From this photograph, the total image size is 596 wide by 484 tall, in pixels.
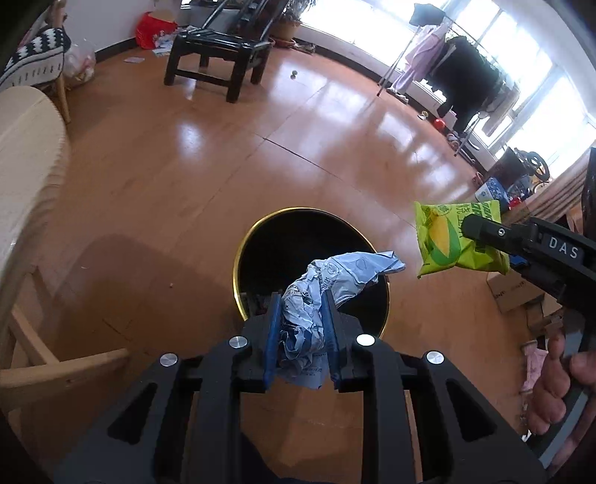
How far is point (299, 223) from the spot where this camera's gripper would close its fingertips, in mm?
266

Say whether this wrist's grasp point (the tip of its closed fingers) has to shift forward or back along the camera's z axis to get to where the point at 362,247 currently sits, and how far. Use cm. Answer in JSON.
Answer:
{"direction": "forward", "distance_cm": 26.4}

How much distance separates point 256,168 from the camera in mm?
738

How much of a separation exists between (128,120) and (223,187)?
21.70 inches

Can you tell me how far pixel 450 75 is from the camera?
137.4 centimetres

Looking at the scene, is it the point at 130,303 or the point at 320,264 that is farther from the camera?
the point at 130,303

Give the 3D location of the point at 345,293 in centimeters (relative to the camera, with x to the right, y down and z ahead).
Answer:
(2.7, 3.1, 13.2)

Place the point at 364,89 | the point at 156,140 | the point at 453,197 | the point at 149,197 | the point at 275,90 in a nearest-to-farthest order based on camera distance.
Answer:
the point at 149,197, the point at 156,140, the point at 275,90, the point at 453,197, the point at 364,89

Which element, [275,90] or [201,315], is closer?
[201,315]

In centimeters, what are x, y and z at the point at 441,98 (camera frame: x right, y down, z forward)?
(175.0, -175.9, 200.1)

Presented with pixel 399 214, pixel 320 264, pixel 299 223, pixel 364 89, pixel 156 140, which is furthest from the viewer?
pixel 364 89

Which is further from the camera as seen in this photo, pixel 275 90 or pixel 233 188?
pixel 275 90

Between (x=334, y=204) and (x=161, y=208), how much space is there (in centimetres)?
56.1

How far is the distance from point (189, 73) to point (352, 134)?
3.020 feet

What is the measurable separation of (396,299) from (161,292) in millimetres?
691

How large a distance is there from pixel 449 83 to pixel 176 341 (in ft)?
8.69

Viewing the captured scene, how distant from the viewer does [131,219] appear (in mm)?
488

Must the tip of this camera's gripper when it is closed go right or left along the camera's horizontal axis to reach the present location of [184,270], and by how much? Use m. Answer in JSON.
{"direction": "left", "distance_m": 0.269}

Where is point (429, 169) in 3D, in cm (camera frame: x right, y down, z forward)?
(92.2, -51.1, 138.2)

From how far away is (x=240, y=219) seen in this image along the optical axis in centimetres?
61.9

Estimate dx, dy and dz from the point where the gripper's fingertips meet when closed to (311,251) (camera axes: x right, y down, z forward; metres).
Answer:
(0.024, -0.015, 0.312)

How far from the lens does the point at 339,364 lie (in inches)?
2.68

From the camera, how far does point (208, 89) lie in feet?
2.92

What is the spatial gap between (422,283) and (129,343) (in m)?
0.96

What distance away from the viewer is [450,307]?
2.622ft

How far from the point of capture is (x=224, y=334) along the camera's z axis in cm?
46.0

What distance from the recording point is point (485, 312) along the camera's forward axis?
0.91m
